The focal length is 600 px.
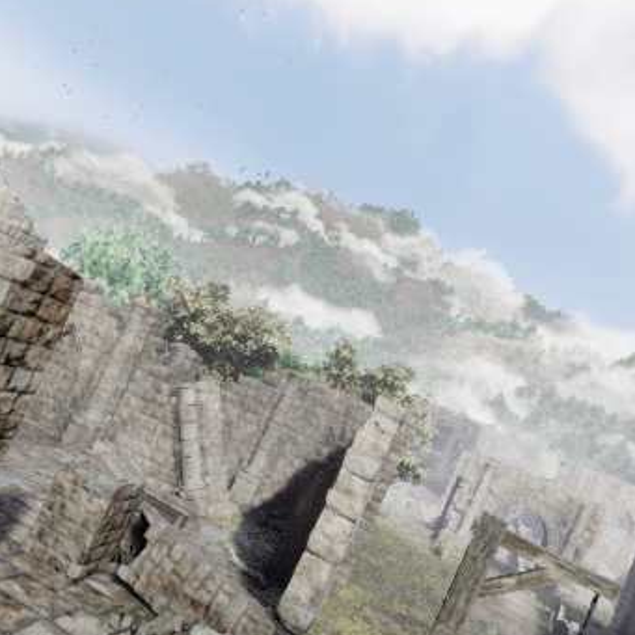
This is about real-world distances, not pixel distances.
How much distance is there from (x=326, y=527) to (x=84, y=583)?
509 cm

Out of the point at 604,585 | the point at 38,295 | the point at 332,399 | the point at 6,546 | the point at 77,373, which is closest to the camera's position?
the point at 604,585

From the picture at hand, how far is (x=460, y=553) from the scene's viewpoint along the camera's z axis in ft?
118

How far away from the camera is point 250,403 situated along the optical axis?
2593 centimetres

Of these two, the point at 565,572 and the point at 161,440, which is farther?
the point at 161,440

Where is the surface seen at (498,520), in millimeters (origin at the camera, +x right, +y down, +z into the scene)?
(2001, 2319, 6759)

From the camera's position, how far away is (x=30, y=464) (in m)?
17.0

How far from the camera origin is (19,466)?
1634 centimetres

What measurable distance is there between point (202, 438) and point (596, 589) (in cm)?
1587

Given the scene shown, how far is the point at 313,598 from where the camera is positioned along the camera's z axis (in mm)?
12112

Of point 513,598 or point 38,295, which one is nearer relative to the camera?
point 38,295

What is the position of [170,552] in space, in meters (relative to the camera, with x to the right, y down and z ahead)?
(-3.02, 4.81, 11.52)

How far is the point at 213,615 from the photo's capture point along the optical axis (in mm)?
10797

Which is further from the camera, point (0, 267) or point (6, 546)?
point (6, 546)

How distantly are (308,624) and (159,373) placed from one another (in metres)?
12.1

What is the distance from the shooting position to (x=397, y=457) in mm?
19441

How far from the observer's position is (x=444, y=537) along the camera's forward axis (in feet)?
112

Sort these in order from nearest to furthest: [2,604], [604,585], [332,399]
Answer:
[604,585] < [2,604] < [332,399]

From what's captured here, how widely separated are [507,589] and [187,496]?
49.4 feet

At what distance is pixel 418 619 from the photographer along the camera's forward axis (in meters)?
18.5

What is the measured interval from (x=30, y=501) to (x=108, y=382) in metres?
7.51

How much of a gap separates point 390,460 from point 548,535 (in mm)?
21479

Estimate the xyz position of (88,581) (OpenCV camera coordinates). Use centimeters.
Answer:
(-464, 536, 1121)
